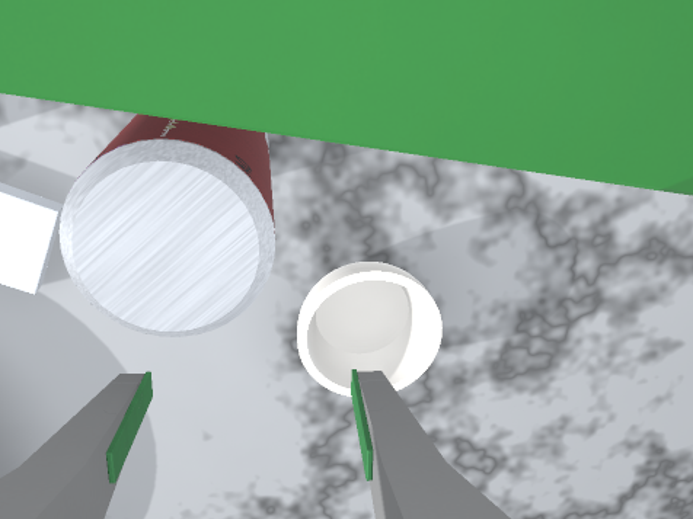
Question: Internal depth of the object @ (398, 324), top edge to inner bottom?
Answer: Approximately 2.3 centimeters.

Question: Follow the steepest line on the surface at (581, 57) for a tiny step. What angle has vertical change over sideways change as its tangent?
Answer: Approximately 0°.

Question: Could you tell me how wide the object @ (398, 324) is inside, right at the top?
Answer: Approximately 5.9 centimeters.

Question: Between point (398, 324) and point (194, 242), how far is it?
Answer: Approximately 18.2 centimeters.

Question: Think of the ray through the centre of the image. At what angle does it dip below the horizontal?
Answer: Approximately 65°.

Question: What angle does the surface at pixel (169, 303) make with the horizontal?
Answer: Approximately 0°.

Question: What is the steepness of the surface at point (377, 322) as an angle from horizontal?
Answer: Approximately 0°.

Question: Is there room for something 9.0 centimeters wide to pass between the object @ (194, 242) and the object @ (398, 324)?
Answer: No.

